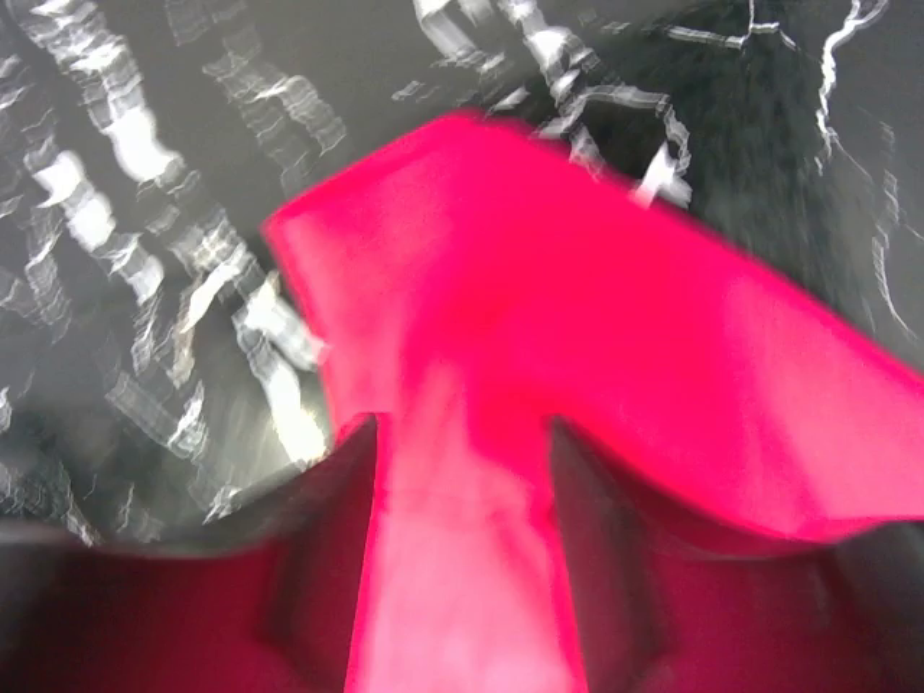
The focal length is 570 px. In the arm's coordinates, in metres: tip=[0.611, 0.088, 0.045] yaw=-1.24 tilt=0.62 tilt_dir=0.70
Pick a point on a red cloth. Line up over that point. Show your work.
Red cloth: pixel (488, 289)
Where the gripper would land: (478, 399)
Offset right in the picture ~ 0.004 m
Offset up in the picture ~ 0.033 m
Picture right, in the arm's axes = (cos(yaw), sin(yaw)) = (cos(-1.24), sin(-1.24)) = (0.325, -0.946)
Picture up, in the arm's axes = (-sin(yaw), cos(yaw)) = (0.946, 0.325)
Move = offset right * picture right + offset up * picture up = 0.004 * (0.325, -0.946) + 0.033 * (0.946, 0.325) = (0.033, 0.007) m
Target = tip + move = (0.611, 0.088) + (0.033, 0.007) = (0.644, 0.095) m
Distance to move = sqrt(0.033**2 + 0.007**2) = 0.034 m
Lined up to begin with (within 0.02 m)? 0.034 >= 0.02, so no
